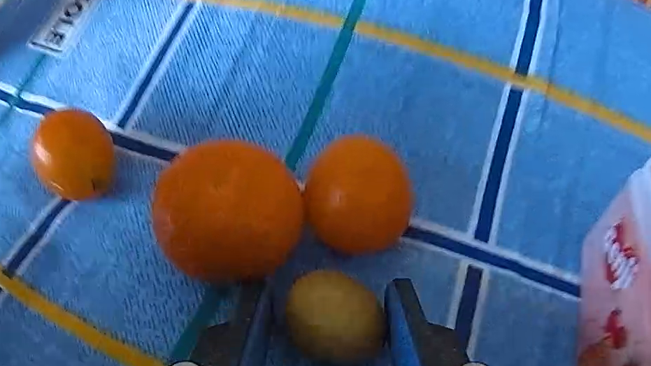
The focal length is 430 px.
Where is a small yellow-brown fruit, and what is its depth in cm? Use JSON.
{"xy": [334, 316], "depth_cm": 10.6}
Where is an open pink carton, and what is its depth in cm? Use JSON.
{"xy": [627, 299], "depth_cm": 9.8}
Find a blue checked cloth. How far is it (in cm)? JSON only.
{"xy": [460, 89], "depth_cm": 17.0}
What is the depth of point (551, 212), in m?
0.154
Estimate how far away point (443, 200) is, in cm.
15.6
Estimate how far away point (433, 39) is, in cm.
17.4
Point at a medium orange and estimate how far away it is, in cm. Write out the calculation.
Pixel: (356, 194)
Opposite edges: (347, 135), (369, 253)
Size in pixels = sqrt((369 - 347)^2 + (253 - 135)^2) = 120 px
Actual size ≈ 3.8 cm
Depth = focal length * actual size / size in pixels = 430 * 3.8 / 120 = 13.6 cm
